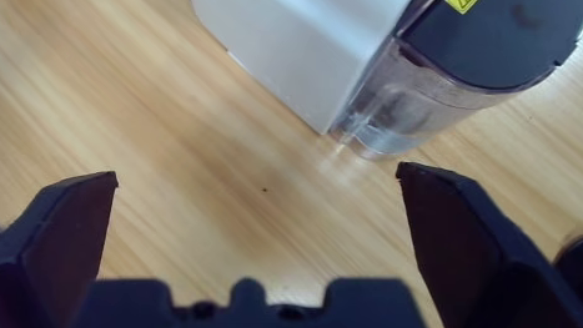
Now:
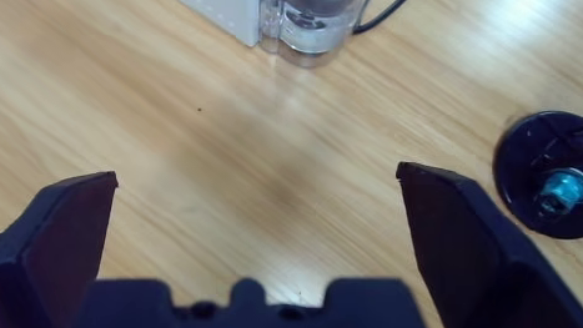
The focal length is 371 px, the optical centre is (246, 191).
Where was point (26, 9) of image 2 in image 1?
[107, 71]
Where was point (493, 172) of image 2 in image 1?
hidden
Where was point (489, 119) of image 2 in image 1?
[548, 232]
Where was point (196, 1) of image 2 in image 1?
[274, 87]
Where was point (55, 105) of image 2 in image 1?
[127, 171]
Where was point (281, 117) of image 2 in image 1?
[344, 209]
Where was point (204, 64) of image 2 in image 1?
[274, 146]
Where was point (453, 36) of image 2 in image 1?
[521, 146]
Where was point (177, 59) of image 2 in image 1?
[249, 138]
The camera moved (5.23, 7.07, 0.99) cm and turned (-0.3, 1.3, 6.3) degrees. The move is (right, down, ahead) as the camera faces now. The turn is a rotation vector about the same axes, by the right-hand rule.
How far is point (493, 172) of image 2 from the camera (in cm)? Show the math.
In image 1: hidden, so can't triangulate
Depth by eye ≈ 31.8 cm
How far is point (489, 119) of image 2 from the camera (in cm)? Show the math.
In image 1: (548, 232)
Lens distortion: small
Corrected for the turn = (548, 232) rotated by (0.3, -1.3, -6.3) degrees = (537, 197)
Shift in y = 197 - 119 = 78 px
Pixels from centre = 197 - 191 = 6 px
Depth = (focal length · move down - pixels from centre · move ahead) / shift = (371 · 7.07 - 6 · 0.99) / 78 = (2622.97 - 5.94) / 78 = 2617.03 / 78 = 33.6 cm
